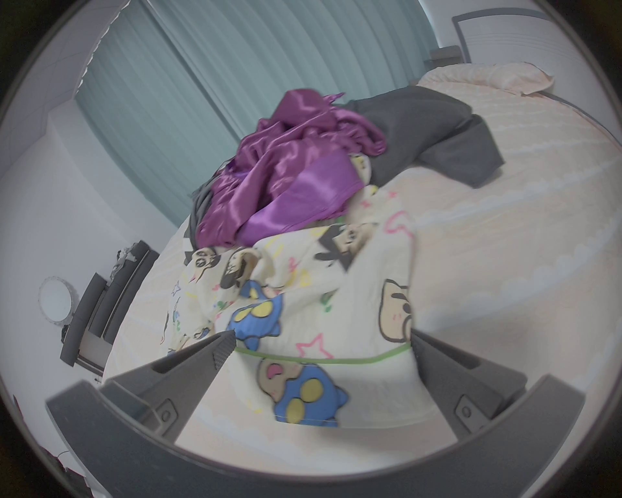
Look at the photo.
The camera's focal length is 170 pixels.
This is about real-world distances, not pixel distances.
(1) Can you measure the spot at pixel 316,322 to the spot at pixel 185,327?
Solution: 4.7 inches
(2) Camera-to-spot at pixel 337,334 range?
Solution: 3.4 inches
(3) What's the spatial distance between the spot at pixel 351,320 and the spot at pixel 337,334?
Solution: 0.4 inches
